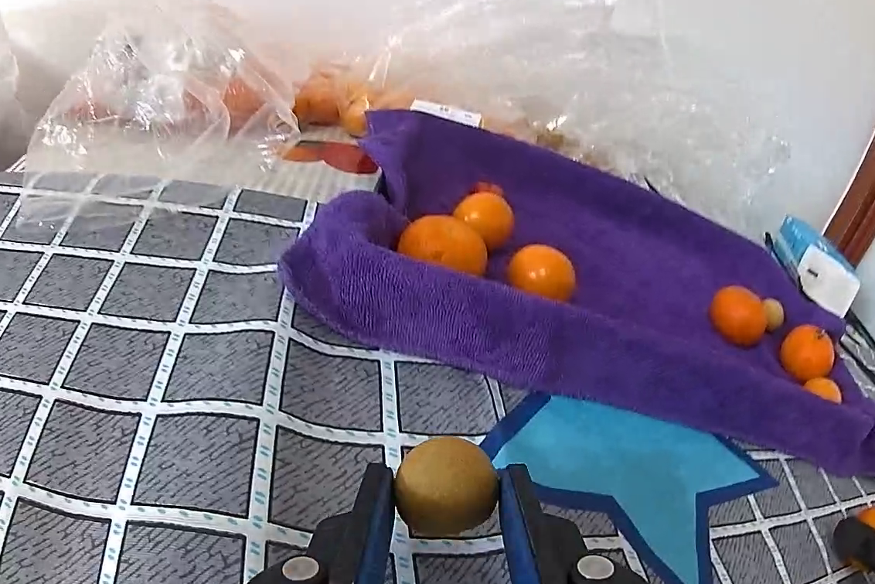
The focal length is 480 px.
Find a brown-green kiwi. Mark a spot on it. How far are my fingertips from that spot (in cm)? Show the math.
Where the fingertips would meet: pixel (444, 480), depth ≈ 13.1 cm
Brown-green kiwi: pixel (446, 486), depth ≈ 11.0 cm
Forward = object depth - fingertip depth = 11.0 - 13.1 = -2.1 cm
Right of the fingertips ≈ 0.0 cm
Down from the fingertips ≈ -0.4 cm
Distance = sqrt(forward^2 + right^2 + down^2) = sqrt((-2.1)^2 + 0.0^2 + (-0.4)^2) = 2.1 cm
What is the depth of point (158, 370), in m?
0.146
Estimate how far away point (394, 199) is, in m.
0.218
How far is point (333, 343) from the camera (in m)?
0.181
